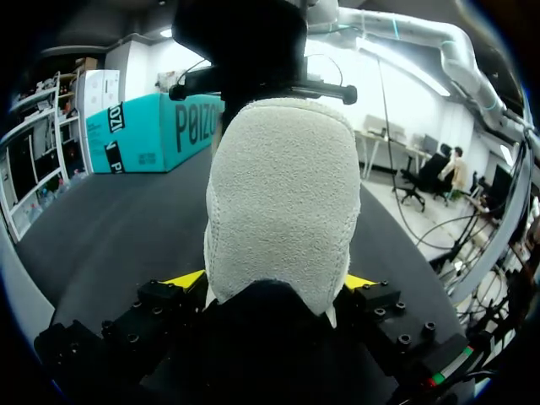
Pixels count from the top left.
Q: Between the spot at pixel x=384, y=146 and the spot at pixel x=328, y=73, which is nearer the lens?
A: The spot at pixel x=328, y=73 is in front.
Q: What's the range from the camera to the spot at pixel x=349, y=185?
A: About 0.2 ft.
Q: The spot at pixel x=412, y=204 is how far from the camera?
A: Close to 7.0 ft.
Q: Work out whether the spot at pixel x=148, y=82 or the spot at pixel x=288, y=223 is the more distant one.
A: The spot at pixel x=148, y=82.
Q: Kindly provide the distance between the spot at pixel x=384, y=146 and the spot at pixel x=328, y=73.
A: Best guess: 5.8 ft.
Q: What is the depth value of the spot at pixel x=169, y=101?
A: Roughly 0.8 ft from the viewpoint.
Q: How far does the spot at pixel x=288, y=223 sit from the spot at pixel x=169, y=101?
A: My estimate is 1.1 ft.
